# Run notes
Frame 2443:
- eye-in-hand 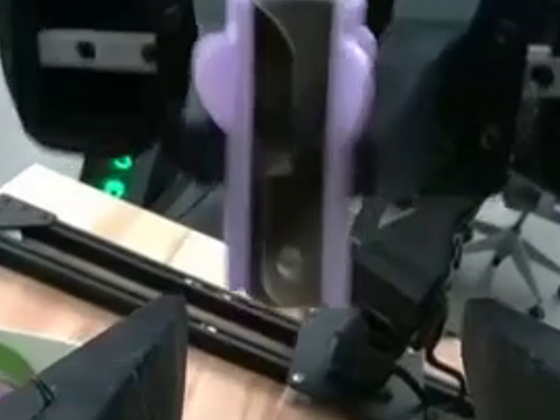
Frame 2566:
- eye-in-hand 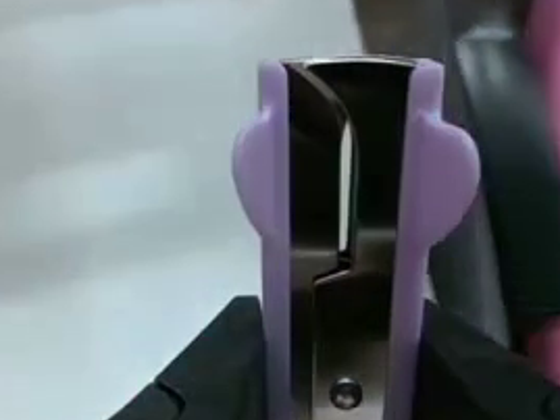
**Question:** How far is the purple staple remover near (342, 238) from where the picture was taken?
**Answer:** 3.3 inches

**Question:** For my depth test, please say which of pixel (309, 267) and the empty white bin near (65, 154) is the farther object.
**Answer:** the empty white bin near (65, 154)

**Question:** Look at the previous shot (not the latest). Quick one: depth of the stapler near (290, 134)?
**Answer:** 4.2 inches

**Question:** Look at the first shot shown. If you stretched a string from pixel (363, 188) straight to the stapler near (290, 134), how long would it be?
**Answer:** 0.6 inches

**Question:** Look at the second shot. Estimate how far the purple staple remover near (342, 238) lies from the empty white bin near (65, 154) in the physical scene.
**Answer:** 6.8 inches

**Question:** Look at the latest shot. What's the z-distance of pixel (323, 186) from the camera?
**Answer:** 3.3 inches

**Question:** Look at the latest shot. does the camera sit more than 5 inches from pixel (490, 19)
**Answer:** yes

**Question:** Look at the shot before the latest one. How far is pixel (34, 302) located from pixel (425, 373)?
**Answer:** 14.7 inches

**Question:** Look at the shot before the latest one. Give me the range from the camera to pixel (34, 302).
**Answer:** 22.9 inches

